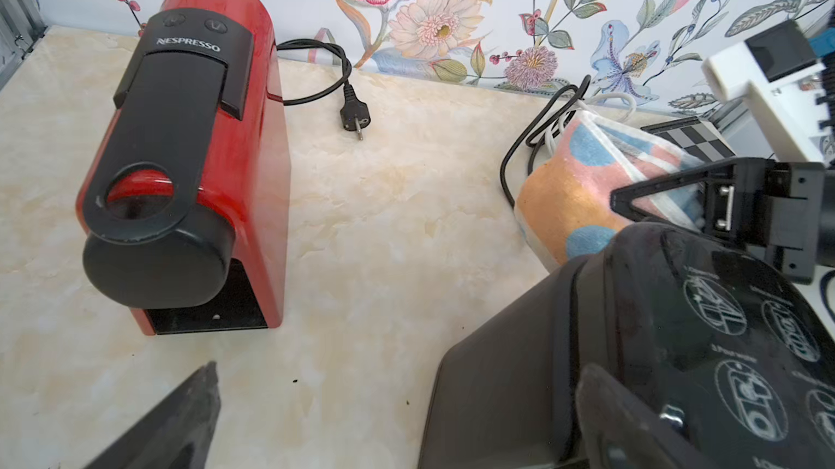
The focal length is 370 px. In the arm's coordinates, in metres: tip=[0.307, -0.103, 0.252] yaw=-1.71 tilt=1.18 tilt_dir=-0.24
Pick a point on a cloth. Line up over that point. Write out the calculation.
Cloth: pixel (608, 156)
Spot straight below the gripper: (323, 467)
Error right in the picture ≈ 0.179 m
Error up in the picture ≈ 0.172 m
Picture right, in the arm's axes = (cos(yaw), sin(yaw)) = (cos(-1.71), sin(-1.71)) = (-0.139, -0.990)
Picture up, in the arm's axes = (-sin(yaw), cos(yaw)) = (0.990, -0.139)
Move = error right · picture right + error up · picture up = 0.179 · (-0.139, -0.990) + 0.172 · (0.990, -0.139) = (0.145, -0.201) m
New position = tip + move = (0.307, -0.103) + (0.145, -0.201) = (0.452, -0.304) m
Distance to move = √(0.145² + (-0.201)²) = 0.248 m
Already lined up (within 0.02 m)? 0.248 ≥ 0.02, so no
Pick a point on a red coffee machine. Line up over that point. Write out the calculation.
Red coffee machine: pixel (185, 186)
Spot straight below the gripper: (323, 467)
Error right in the picture ≈ -0.087 m
Error up in the picture ≈ 0.080 m
Picture right, in the arm's axes = (cos(yaw), sin(yaw)) = (cos(-1.71), sin(-1.71)) = (-0.139, -0.990)
Picture up, in the arm's axes = (-sin(yaw), cos(yaw)) = (0.990, -0.139)
Move = error right · picture right + error up · picture up = -0.087 · (-0.139, -0.990) + 0.080 · (0.990, -0.139) = (0.091, 0.075) m
New position = tip + move = (0.307, -0.103) + (0.091, 0.075) = (0.398, -0.028) m
Distance to move = √(0.091² + 0.075²) = 0.118 m
Already lined up (within 0.02 m)? 0.118 ≥ 0.02, so no
